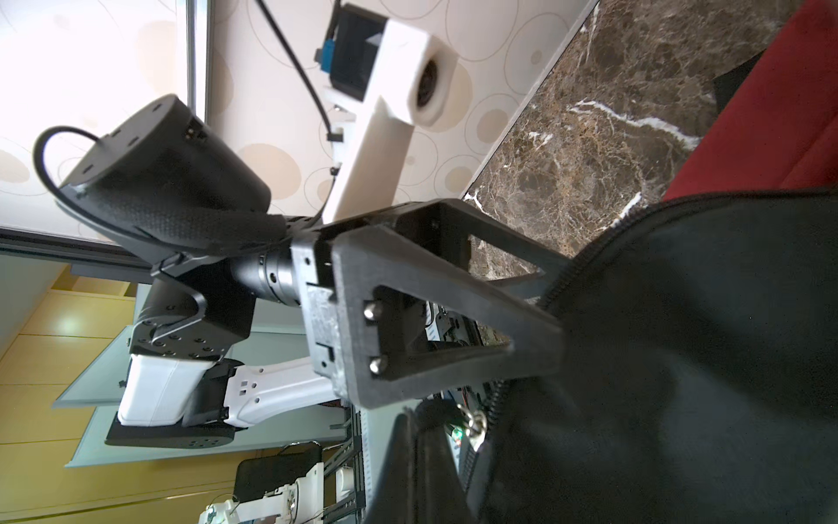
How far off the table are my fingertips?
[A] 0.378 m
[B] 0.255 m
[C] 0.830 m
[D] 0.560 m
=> [B] 0.255 m
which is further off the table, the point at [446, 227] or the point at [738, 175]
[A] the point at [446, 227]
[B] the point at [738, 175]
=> [A] the point at [446, 227]
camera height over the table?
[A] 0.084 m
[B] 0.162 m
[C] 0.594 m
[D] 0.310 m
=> [D] 0.310 m
